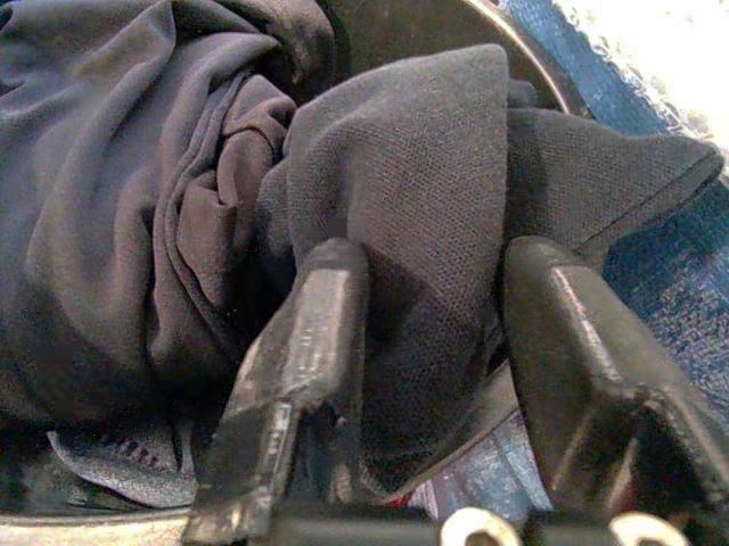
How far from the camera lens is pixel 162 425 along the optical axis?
6.67 inches

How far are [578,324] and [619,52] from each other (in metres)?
0.142

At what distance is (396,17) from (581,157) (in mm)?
176

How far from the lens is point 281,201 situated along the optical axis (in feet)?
0.463

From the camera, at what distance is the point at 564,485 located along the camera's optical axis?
69 mm

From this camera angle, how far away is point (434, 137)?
100 mm

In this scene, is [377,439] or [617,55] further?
[617,55]

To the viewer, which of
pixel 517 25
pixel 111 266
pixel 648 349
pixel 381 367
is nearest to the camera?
pixel 648 349

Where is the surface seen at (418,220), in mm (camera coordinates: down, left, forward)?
(-10, -11, 97)

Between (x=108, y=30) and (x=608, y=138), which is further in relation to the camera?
(x=108, y=30)

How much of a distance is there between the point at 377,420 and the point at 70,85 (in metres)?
0.195

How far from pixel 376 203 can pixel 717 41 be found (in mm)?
122

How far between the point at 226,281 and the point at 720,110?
15.9 cm

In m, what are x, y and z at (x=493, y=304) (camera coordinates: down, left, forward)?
(0.008, -0.028, 0.098)

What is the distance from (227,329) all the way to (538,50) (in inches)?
6.79

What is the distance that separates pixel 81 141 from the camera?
0.161 metres

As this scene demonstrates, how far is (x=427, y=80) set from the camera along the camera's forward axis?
11.1cm

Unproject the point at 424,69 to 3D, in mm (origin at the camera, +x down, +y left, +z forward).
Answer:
(-50, -15, 115)

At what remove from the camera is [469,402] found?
0.102m

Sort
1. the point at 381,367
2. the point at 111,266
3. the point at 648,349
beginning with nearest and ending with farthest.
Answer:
the point at 648,349
the point at 381,367
the point at 111,266

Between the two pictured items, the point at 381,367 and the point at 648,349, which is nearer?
the point at 648,349

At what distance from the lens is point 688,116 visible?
0.458 feet

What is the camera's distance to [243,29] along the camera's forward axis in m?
0.217
